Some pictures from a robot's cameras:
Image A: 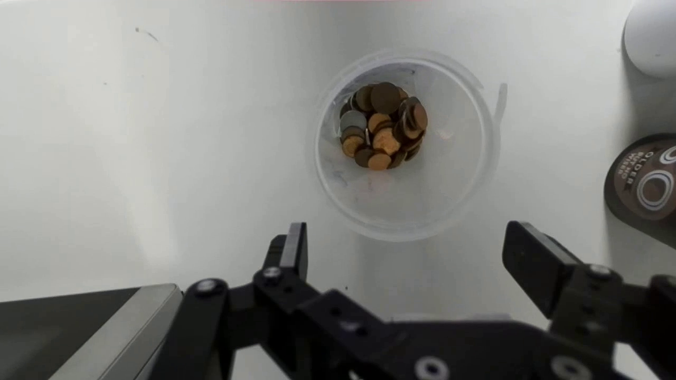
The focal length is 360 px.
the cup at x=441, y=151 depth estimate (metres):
0.326
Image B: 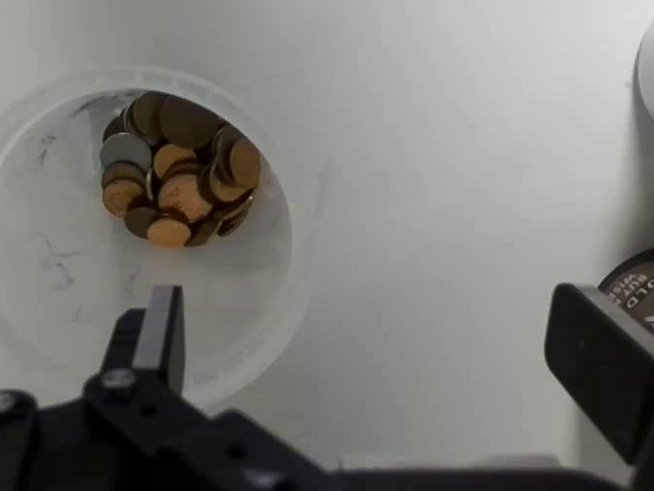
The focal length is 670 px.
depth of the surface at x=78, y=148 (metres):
0.302
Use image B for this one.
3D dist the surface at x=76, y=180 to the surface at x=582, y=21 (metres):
0.239
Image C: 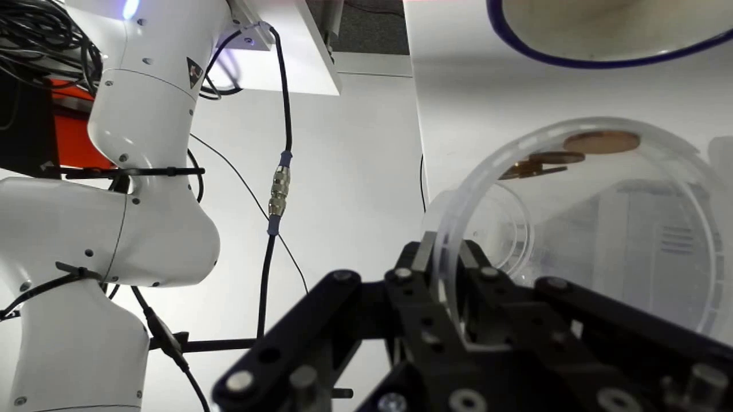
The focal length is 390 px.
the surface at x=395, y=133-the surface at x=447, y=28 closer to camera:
surface at x=447, y=28
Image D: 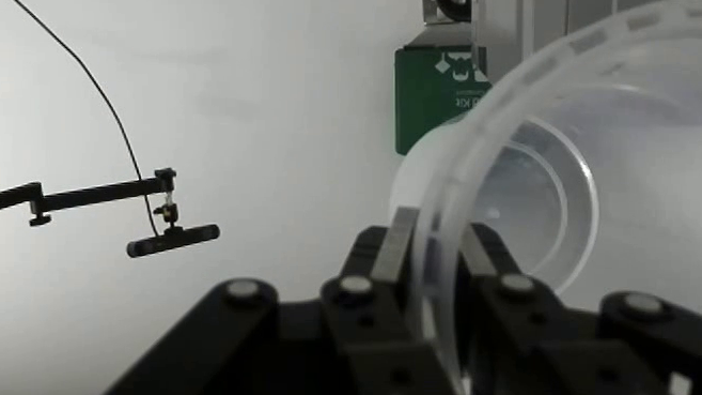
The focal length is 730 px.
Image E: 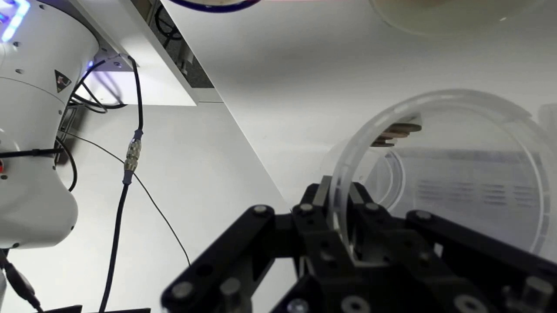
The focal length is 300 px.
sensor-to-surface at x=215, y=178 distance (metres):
1.989
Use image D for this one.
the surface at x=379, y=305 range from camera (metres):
0.125
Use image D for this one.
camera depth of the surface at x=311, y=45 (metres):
1.877
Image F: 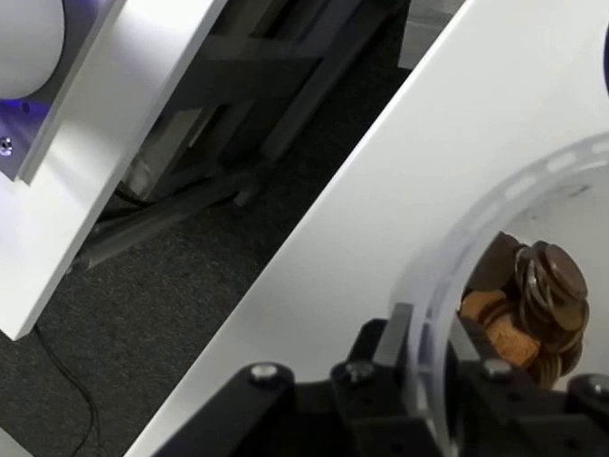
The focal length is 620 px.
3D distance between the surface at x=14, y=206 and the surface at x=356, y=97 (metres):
0.796
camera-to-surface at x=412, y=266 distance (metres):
0.372
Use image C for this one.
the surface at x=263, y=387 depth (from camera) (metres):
0.081
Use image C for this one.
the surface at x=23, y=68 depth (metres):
0.734
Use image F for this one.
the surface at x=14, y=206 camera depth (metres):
0.640
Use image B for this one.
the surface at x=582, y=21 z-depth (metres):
0.309
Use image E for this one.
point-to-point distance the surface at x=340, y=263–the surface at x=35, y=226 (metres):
0.542
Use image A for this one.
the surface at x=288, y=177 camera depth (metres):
0.337
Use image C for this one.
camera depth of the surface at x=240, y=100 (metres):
2.127
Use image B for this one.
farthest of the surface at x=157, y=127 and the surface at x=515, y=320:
surface at x=515, y=320
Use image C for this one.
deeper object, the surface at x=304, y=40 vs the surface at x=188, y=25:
surface at x=304, y=40
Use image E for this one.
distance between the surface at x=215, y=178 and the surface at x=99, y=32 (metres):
1.480
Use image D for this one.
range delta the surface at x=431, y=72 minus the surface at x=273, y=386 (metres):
1.723
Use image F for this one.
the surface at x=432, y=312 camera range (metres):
0.155
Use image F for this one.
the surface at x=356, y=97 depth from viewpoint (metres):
1.280
